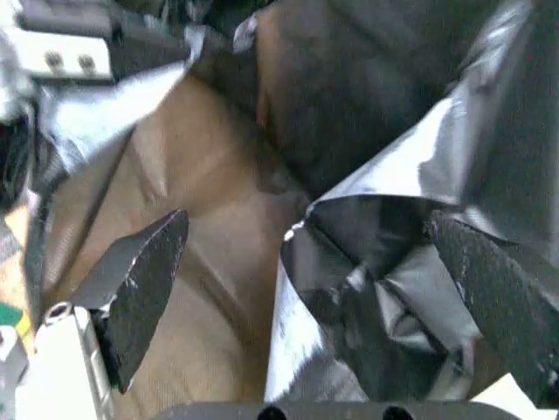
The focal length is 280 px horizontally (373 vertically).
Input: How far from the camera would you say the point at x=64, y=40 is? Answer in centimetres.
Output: 12.7 centimetres
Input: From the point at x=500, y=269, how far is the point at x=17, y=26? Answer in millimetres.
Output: 192 millimetres
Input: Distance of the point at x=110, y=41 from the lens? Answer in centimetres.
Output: 13.4 centimetres
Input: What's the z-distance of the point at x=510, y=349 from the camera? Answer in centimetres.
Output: 6.9 centimetres
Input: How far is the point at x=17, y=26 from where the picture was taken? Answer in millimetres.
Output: 124 millimetres
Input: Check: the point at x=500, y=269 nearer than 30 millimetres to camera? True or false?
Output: False
